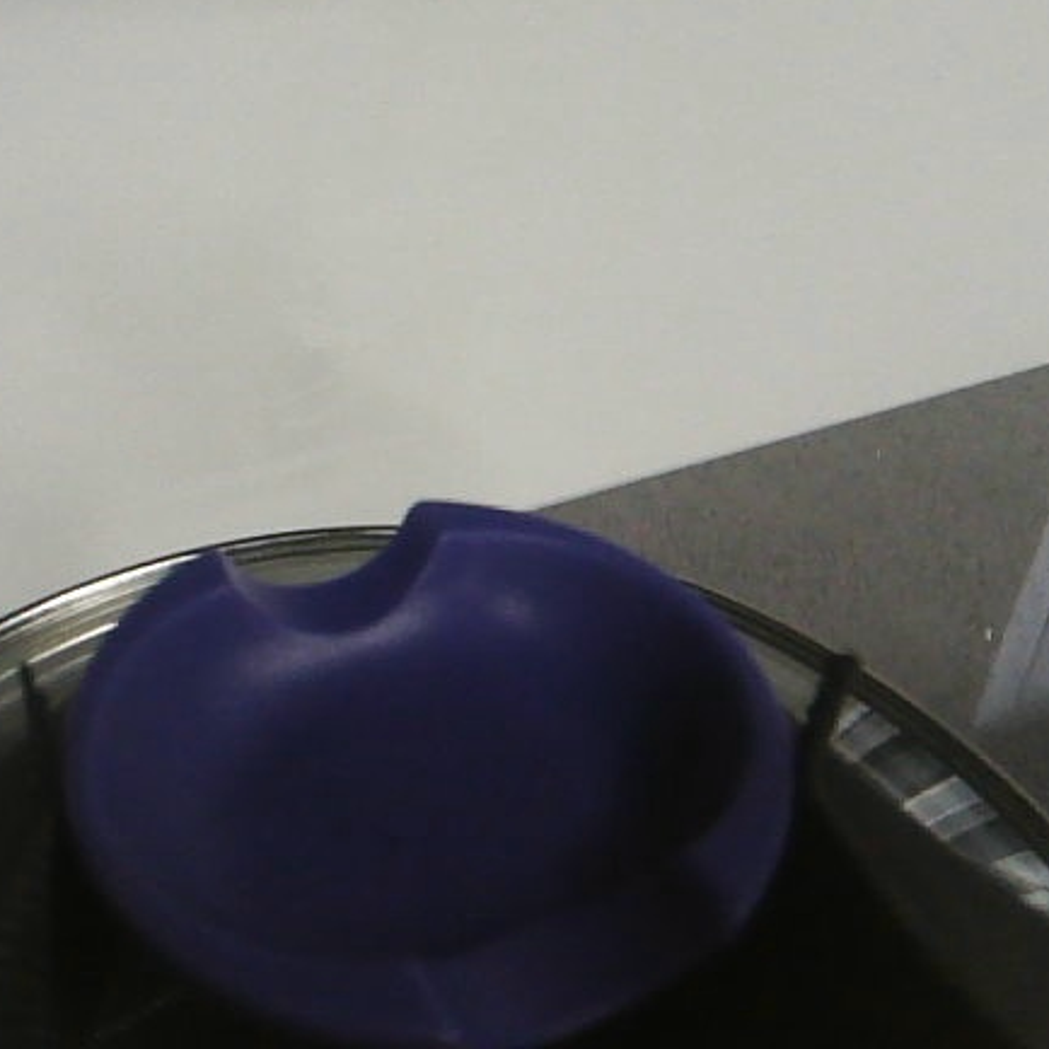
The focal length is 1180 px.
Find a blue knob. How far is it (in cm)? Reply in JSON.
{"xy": [458, 794], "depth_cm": 9.6}
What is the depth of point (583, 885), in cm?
9.0
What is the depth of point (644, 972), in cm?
7.9
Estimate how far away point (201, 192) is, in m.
0.39
